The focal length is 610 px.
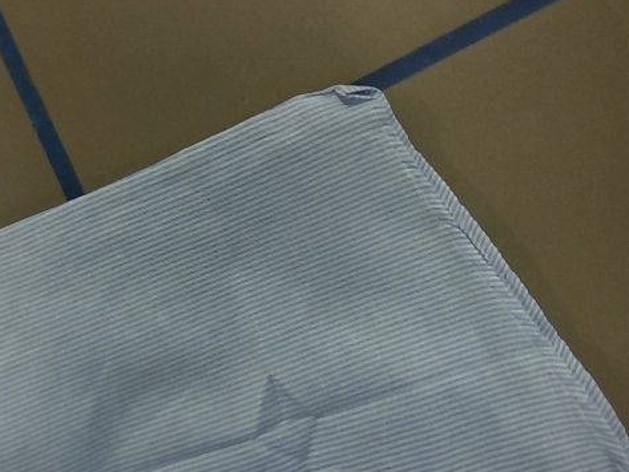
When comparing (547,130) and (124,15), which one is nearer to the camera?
(547,130)

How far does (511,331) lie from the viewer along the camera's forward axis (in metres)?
0.249

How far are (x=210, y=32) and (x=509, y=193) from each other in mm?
156

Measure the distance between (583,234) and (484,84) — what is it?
0.254 ft

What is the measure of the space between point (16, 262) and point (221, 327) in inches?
4.07

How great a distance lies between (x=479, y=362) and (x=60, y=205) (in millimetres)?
202

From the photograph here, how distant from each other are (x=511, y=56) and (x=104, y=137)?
0.192 meters

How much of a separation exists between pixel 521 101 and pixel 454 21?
47 mm

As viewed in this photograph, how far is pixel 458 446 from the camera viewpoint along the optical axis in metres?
0.255

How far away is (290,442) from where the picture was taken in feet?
0.878

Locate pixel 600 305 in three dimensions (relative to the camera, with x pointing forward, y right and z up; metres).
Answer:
(0.260, 0.120, -0.029)

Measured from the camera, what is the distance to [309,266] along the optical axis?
272mm

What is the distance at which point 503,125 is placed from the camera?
0.270m

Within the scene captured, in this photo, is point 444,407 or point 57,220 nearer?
point 444,407

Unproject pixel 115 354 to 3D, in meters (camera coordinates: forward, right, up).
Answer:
(0.285, -0.093, -0.055)

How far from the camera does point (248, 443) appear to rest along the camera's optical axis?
0.272m

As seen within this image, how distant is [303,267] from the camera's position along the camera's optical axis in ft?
0.893

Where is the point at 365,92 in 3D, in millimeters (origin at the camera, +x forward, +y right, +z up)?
(271, 22, 63)

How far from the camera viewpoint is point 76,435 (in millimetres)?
287

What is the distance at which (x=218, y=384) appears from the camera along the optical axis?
276mm

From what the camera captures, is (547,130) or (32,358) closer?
(547,130)
